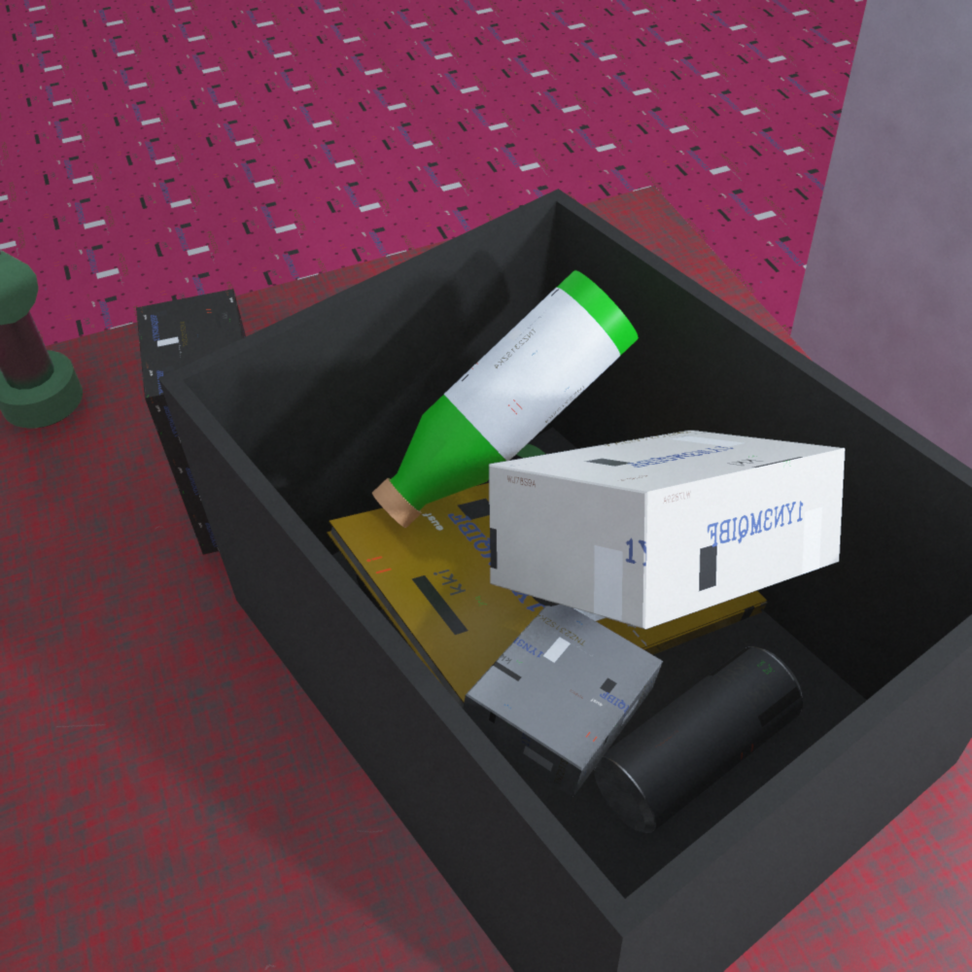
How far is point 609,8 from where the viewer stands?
111.33 inches

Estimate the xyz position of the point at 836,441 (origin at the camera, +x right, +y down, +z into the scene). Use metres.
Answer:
(0.200, -0.025, 0.620)

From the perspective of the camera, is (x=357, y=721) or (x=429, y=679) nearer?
(x=429, y=679)

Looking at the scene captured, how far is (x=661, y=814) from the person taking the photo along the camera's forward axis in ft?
2.080

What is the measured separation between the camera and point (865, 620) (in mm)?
678

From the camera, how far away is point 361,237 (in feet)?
7.212

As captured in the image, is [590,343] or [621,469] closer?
[621,469]

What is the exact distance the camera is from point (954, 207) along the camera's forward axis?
1052 mm

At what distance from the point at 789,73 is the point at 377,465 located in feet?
7.162

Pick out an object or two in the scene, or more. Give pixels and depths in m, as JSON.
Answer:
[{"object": "box", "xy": [562, 695], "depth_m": 0.554}]

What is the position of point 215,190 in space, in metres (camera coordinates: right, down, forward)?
(-0.580, -0.634, 2.331)

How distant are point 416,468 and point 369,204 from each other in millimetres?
1736

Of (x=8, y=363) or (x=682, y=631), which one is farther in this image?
(x=8, y=363)

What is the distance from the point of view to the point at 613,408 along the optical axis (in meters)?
0.802

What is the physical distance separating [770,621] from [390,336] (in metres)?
0.329

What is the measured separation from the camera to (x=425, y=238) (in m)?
2.189

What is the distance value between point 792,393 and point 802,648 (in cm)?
20.6

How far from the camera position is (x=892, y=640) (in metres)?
0.665
